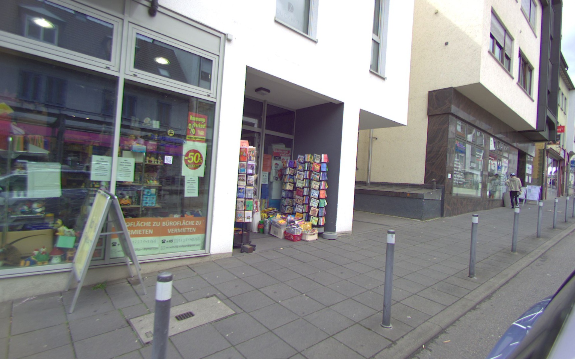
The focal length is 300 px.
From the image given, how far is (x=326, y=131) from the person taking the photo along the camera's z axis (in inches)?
277

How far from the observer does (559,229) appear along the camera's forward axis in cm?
880

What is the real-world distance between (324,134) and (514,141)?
44.7 feet

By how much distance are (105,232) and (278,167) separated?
4.38 metres

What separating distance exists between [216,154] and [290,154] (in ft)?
11.6

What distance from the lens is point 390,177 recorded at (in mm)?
11923

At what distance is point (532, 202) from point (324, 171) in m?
17.9

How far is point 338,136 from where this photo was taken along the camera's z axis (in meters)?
6.76

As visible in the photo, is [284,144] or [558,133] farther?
[558,133]

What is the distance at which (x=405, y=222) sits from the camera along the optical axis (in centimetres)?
865

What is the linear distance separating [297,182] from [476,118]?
29.4 feet

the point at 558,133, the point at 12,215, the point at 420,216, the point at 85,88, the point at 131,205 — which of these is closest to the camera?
the point at 85,88

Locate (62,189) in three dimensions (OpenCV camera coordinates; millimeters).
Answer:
(-4946, 291, 6644)

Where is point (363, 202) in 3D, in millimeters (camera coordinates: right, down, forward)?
(3006, 936, 11155)

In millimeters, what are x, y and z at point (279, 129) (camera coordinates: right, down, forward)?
(-106, -1278, 8471)

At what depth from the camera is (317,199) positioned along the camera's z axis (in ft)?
21.4

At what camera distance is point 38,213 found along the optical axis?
6.32m

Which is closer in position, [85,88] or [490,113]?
[85,88]

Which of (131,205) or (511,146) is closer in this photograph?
(131,205)

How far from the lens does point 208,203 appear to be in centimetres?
460

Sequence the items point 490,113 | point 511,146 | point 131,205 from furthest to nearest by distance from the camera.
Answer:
1. point 511,146
2. point 490,113
3. point 131,205

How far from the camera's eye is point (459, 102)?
34.0 feet

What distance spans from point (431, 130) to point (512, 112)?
17.3ft
